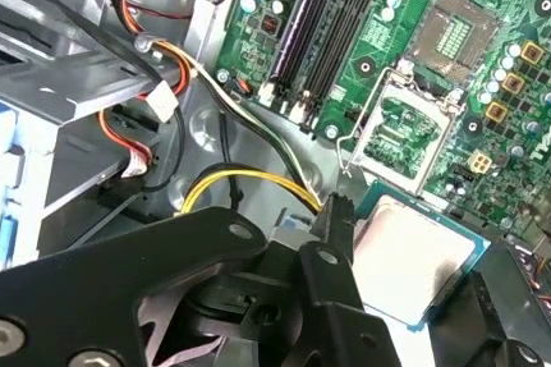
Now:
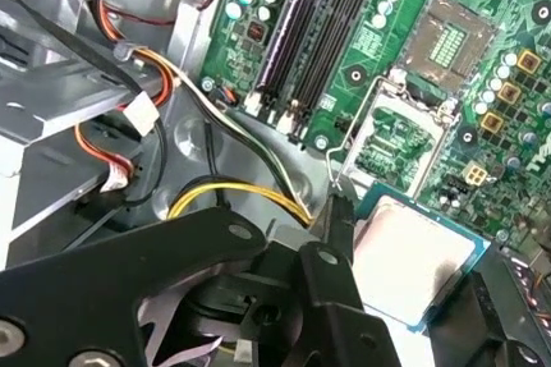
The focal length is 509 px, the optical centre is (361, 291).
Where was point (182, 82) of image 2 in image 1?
[198, 73]
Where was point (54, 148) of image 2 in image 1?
[77, 137]
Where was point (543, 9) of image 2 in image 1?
[546, 2]
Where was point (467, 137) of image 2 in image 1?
[472, 126]
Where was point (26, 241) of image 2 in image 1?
[55, 219]
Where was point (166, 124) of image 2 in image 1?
[184, 113]
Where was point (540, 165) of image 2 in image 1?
[543, 154]
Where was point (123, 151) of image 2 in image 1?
[142, 140]
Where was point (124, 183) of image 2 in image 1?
[144, 169]
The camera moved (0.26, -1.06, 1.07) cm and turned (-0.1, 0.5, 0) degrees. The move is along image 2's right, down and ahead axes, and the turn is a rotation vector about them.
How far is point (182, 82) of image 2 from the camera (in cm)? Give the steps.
Same point in image 1: (198, 73)
Lens distortion: small
With the camera's turn undone = (198, 73) rotated by (0.1, -0.5, 0) degrees = (193, 71)
Parallax in x = 193 − 182 = 11 px
Pixels from centre = 193 − 361 = -168 px
Depth = (focal length × move right − pixels from centre × move ahead) ÷ parallax = (509 × 0.26 − (-168) × 1.07) ÷ 11 = (132.34 − (-179.76)) ÷ 11 = 312.1 ÷ 11 = 28.4 cm
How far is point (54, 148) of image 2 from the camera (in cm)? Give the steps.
Same point in image 1: (77, 137)
Lens distortion: small
With the camera's turn undone = (77, 137) rotated by (0.1, -0.5, 0) degrees = (71, 135)
Parallax in x = 71 − 54 = 17 px
Pixels from centre = 71 − 361 = -290 px
Depth = (focal length × move right − pixels from centre × move ahead) ÷ parallax = (509 × 0.26 − (-290) × 1.07) ÷ 17 = (132.34 − (-310.3)) ÷ 17 = 442.64 ÷ 17 = 26.0 cm
